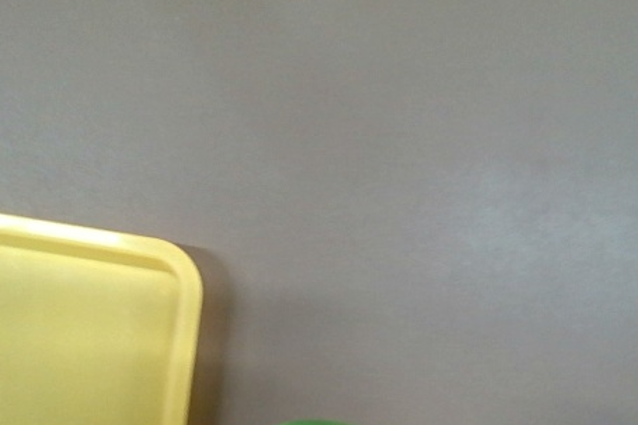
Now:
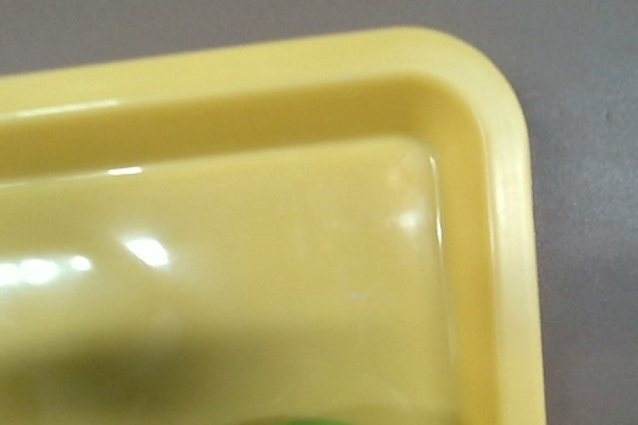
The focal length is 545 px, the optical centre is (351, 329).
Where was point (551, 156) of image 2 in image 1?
[231, 297]
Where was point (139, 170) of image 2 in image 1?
[46, 255]
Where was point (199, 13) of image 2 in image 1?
[90, 192]
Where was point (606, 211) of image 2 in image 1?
[250, 327]
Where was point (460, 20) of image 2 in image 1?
[204, 227]
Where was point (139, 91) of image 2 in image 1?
[46, 233]
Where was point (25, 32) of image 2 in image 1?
[8, 178]
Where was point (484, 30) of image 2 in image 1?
[213, 235]
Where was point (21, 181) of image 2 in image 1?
out of view
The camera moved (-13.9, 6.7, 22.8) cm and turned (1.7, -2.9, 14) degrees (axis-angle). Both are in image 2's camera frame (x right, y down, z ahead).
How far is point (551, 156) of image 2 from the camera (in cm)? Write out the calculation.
In image 1: (231, 297)
Lens distortion: small
With the camera's turn undone = (231, 297) rotated by (-1.7, 2.9, -14) degrees = (257, 340)
Parallax in x = 257 − 551 = -294 px
Pixels from centre = 257 − 351 = -94 px
Depth = (focal length × move right − pixels from centre × move ahead) / parallax = (545 × (-13.9) − (-94) × 22.8) / (-294) = (-7575.5 − (-2143.2)) / (-294) = -5432.3 / (-294) = 18.5 cm
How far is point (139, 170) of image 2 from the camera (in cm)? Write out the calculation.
In image 1: (46, 255)
Lens distortion: small
With the camera's turn undone = (46, 255) rotated by (-1.7, 2.9, -14) degrees = (75, 343)
Parallax in y = 343 − 170 = 173 px
Pixels from centre = 343 − 329 = 14 px
Depth = (focal length × move down − pixels from centre × move ahead) / parallax = (545 × 6.7 − 14 × 22.8) / 173 = (3651.5 − 319.2) / 173 = 3332.3 / 173 = 19.3 cm
